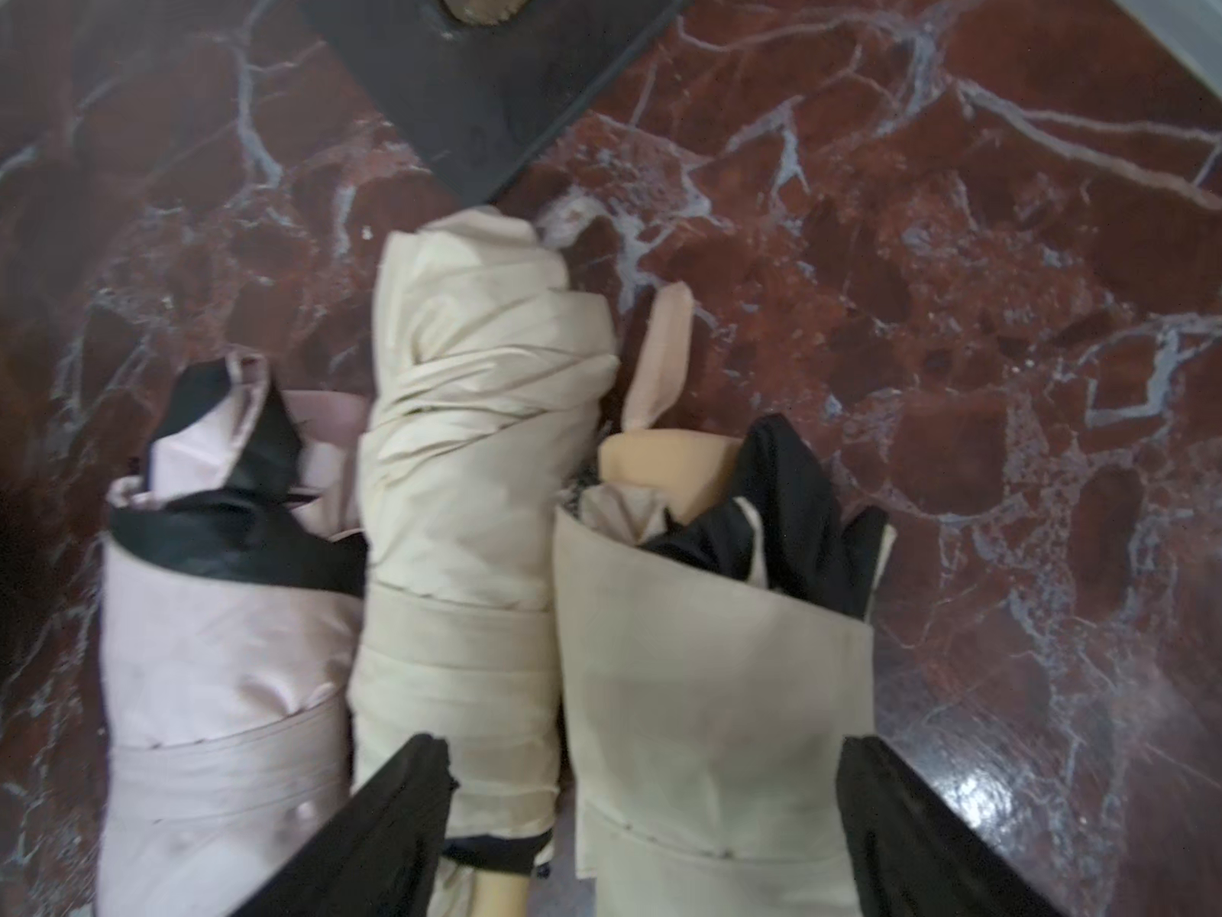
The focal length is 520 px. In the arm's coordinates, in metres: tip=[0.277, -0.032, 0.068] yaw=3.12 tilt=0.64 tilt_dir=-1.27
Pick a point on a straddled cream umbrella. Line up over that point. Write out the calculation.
Straddled cream umbrella: pixel (719, 673)
Spot straight below the gripper: (658, 734)
Error right in the picture ≈ 0.013 m
Error up in the picture ≈ 0.012 m
Picture right, in the arm's axes = (cos(yaw), sin(yaw)) = (cos(3.12), sin(3.12)) = (-1.000, 0.022)
Picture up, in the arm's axes = (-sin(yaw), cos(yaw)) = (-0.022, -1.000)
Move = error right * picture right + error up * picture up = 0.013 * (-1.000, 0.022) + 0.012 * (-0.022, -1.000) = (-0.013, -0.012) m
Goal = tip + move = (0.277, -0.032) + (-0.013, -0.012) = (0.264, -0.044) m
Length of the move = sqrt((-0.013)^2 + (-0.012)^2) = 0.018 m
Lined up already (within 0.02 m)? 0.018 < 0.02, so yes
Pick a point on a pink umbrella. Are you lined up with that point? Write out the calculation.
Pink umbrella: pixel (218, 652)
Spot straight below the gripper: (658, 734)
Error right in the picture ≈ -0.116 m
Error up in the picture ≈ 0.009 m
Picture right, in the arm's axes = (cos(yaw), sin(yaw)) = (cos(3.12), sin(3.12)) = (-1.000, 0.022)
Picture up, in the arm's axes = (-sin(yaw), cos(yaw)) = (-0.022, -1.000)
Move = error right * picture right + error up * picture up = -0.116 * (-1.000, 0.022) + 0.009 * (-0.022, -1.000) = (0.116, -0.012) m
Goal = tip + move = (0.277, -0.032) + (0.116, -0.012) = (0.393, -0.044) m
Length of the move = sqrt(0.116^2 + (-0.012)^2) = 0.117 m
Lined up (within 0.02 m)? 0.117 >= 0.02, so no
